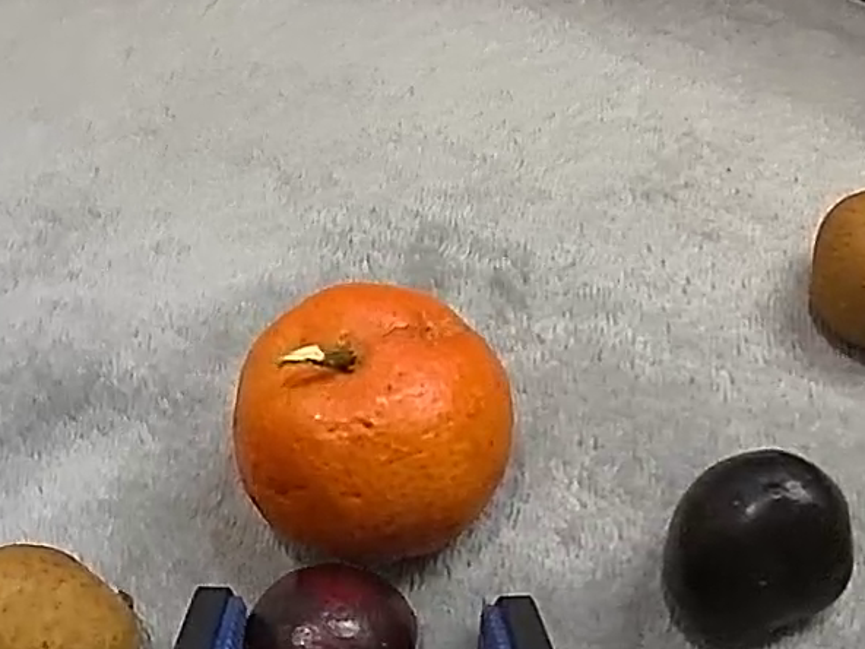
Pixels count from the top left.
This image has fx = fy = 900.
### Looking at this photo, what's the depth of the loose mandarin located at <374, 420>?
approximately 12 cm

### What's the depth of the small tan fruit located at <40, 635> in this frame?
approximately 12 cm

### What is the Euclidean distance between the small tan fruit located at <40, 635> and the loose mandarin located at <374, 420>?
approximately 6 cm

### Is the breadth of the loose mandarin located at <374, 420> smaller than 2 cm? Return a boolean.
false

